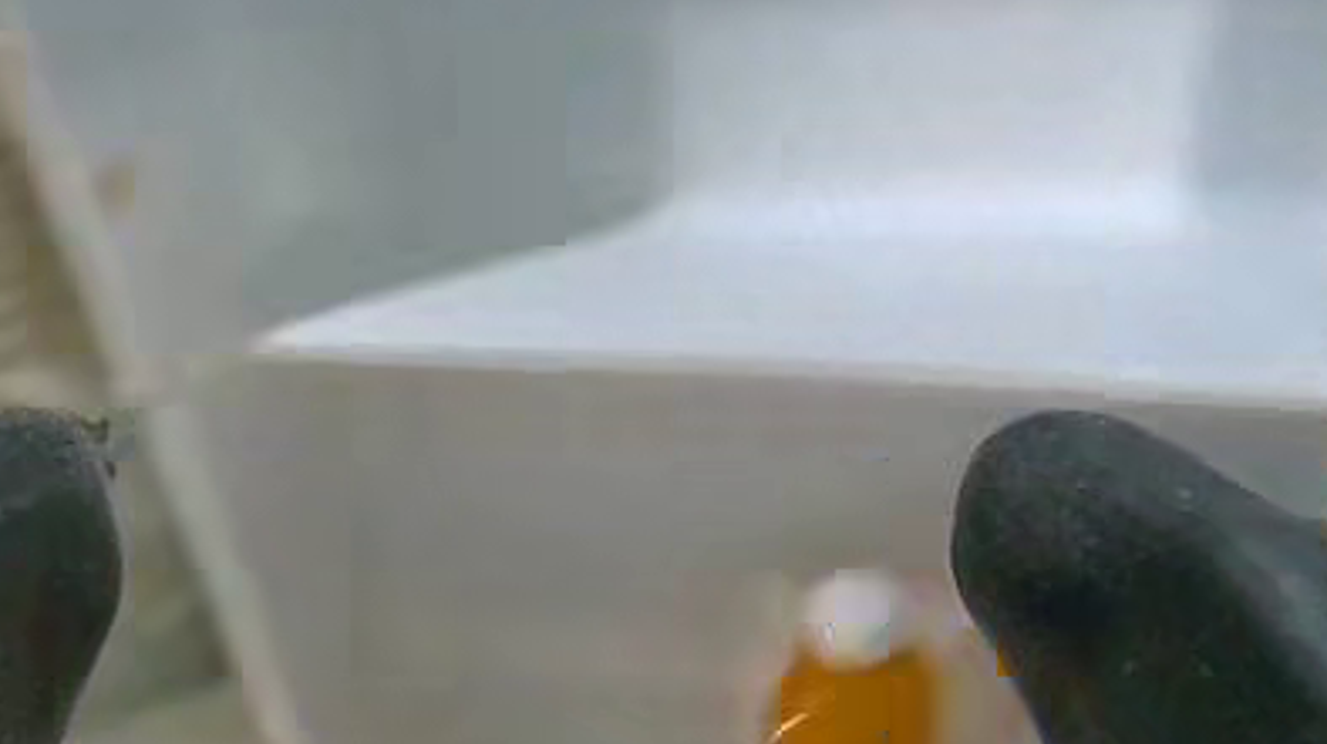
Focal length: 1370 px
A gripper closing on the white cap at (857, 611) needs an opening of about 1.5 in.
